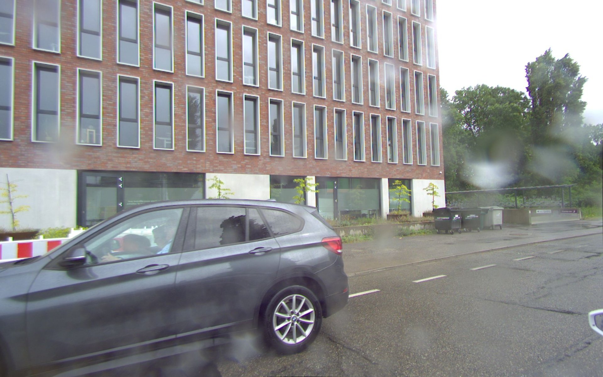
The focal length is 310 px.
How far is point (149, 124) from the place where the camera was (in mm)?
13368

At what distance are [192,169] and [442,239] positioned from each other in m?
11.2

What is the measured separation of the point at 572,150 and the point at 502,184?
1554cm

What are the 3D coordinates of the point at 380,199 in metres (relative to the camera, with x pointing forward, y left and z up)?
(19.57, -4.86, -0.52)

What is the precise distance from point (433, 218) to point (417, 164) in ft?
19.4

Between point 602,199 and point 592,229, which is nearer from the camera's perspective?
point 592,229

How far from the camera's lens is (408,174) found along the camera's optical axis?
2066 cm

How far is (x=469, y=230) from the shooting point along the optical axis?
55.0 ft

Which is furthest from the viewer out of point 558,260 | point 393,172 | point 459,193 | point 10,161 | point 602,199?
point 602,199

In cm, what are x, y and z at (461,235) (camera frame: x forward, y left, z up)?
(1388, -710, -192)

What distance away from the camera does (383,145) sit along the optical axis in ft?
64.9

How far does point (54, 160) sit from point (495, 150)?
6030cm

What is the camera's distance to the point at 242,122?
602 inches

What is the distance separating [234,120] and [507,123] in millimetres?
55747

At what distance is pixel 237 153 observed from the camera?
15.2 meters

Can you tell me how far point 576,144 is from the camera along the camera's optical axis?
64909mm

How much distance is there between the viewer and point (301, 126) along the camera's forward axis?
56.5 feet

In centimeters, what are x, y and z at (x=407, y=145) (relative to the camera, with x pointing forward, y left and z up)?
(2102, -702, 296)

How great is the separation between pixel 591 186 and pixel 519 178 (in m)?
34.8

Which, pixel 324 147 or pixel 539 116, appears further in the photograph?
pixel 539 116

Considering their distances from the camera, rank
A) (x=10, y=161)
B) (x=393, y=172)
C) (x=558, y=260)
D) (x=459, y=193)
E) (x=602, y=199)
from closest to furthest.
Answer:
1. (x=558, y=260)
2. (x=10, y=161)
3. (x=393, y=172)
4. (x=459, y=193)
5. (x=602, y=199)

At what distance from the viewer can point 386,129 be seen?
20.1m

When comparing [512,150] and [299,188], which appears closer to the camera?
[299,188]
